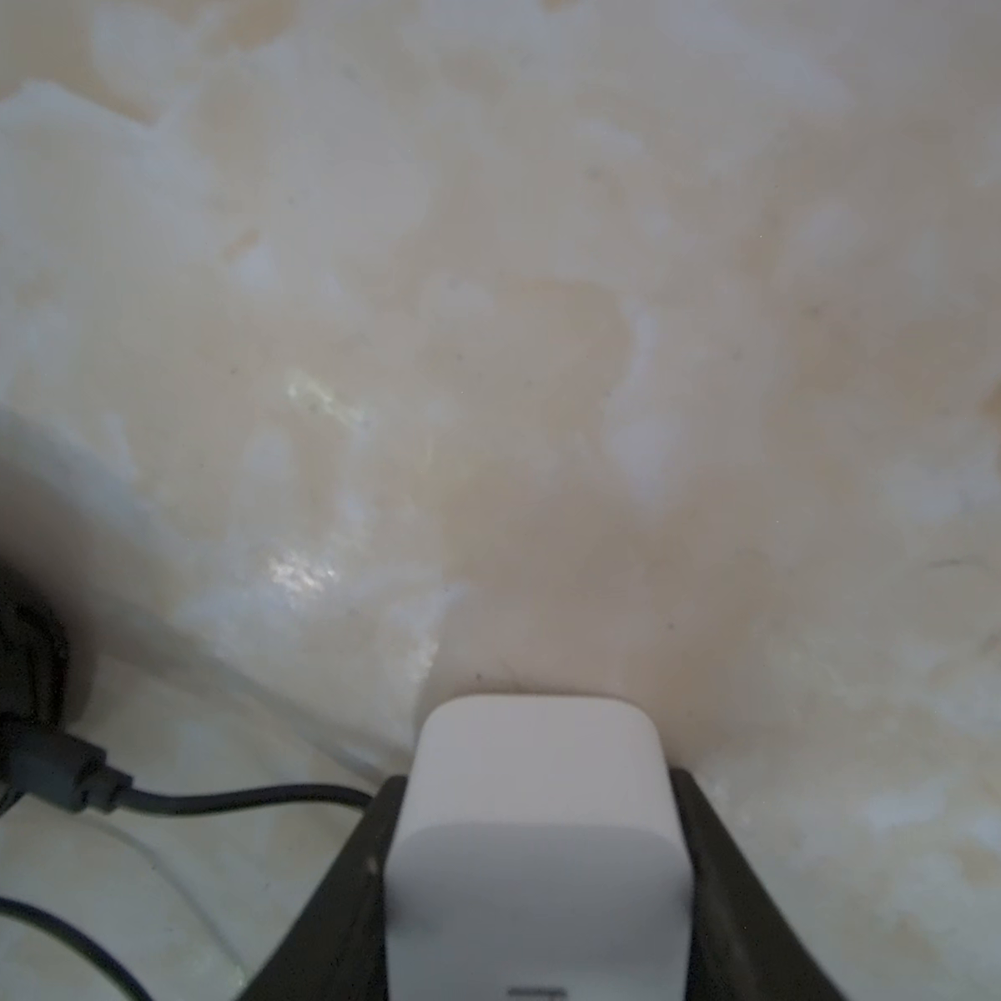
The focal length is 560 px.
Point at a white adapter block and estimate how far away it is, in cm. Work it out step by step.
Location: (540, 867)
Endpoints: (390, 847), (686, 847)
Apparent size = 686 - 390 = 296 px
Real size: about 3.6 cm
Depth = focal length * real size / apparent size = 560 * 3.6 / 296 = 6.8 cm
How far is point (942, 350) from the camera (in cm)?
6.9
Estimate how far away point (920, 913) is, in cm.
9.5
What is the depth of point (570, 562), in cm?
8.4
